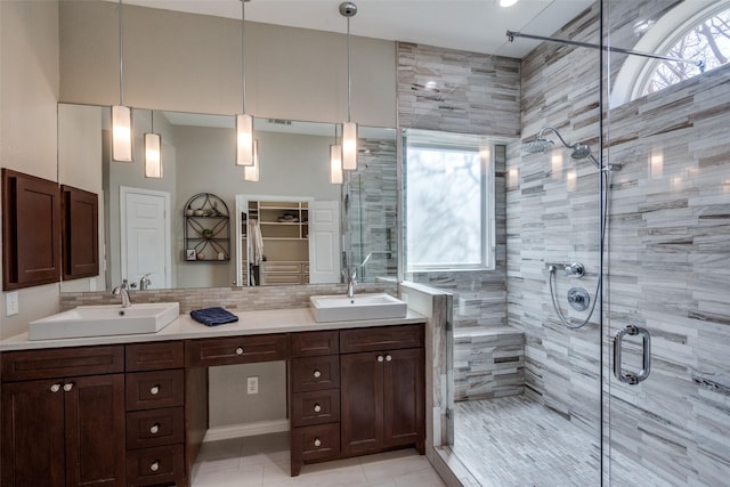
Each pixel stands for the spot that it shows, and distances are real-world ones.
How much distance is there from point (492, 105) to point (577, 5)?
836 millimetres

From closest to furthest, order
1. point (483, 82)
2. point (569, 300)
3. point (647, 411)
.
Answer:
point (647, 411) < point (569, 300) < point (483, 82)

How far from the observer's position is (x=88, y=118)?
226cm

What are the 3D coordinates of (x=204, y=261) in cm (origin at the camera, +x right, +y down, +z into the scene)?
(-114, 13, 243)

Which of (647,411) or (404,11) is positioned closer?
(647,411)

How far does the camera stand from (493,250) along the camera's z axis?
2834mm

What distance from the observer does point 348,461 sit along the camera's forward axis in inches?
85.1

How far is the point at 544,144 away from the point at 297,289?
84.7 inches

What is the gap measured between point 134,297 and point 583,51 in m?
3.45

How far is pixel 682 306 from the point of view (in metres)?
1.79

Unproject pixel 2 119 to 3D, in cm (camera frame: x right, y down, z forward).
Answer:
(-186, -64, 175)

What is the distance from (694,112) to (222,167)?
2.79 m

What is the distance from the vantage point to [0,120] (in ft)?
5.69

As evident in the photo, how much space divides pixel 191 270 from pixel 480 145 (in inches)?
98.0

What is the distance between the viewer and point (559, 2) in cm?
233

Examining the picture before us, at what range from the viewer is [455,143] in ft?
9.55

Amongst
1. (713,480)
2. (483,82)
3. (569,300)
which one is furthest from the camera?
(483,82)

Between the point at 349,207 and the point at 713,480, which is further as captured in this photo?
the point at 349,207

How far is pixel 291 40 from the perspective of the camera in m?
2.57

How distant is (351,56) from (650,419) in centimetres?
309

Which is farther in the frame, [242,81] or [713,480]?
[242,81]

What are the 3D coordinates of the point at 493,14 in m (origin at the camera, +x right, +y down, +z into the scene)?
(0.93, -1.65, 2.46)

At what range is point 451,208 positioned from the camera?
2918 millimetres
